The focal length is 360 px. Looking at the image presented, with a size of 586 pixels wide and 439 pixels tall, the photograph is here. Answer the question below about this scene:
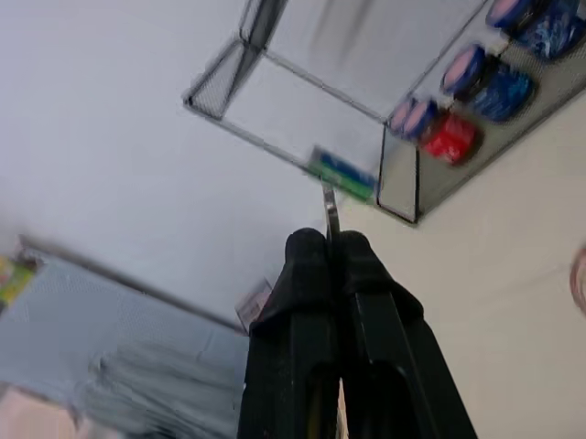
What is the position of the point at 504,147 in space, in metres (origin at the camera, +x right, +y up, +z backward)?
(0.229, 0.076, -0.380)

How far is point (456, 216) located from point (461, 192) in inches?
1.25

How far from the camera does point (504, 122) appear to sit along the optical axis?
39.9 cm

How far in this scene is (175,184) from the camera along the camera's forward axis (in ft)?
2.971

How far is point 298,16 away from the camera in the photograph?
1.810 ft

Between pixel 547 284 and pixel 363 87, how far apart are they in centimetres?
45.1

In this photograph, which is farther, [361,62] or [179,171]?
[179,171]

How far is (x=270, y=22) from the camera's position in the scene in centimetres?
44.4

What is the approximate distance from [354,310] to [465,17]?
57.0 cm

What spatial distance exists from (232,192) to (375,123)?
391mm

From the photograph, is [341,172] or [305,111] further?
[305,111]

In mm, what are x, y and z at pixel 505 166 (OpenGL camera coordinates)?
(224, 54, -369)

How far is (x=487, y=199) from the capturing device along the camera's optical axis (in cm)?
37.1

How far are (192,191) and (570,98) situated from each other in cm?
77.2

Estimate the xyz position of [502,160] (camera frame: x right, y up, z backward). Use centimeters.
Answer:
(22.6, 6.3, -37.8)

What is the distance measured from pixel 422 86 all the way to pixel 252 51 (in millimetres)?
283

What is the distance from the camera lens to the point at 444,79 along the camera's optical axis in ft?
1.352

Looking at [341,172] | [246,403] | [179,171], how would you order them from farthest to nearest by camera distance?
[179,171] > [341,172] > [246,403]

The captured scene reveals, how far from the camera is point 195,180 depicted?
880 millimetres

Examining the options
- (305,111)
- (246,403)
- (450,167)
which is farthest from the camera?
(305,111)

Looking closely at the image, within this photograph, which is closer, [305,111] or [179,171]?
[305,111]

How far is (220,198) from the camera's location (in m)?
0.916

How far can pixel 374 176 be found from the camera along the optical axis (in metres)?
0.580
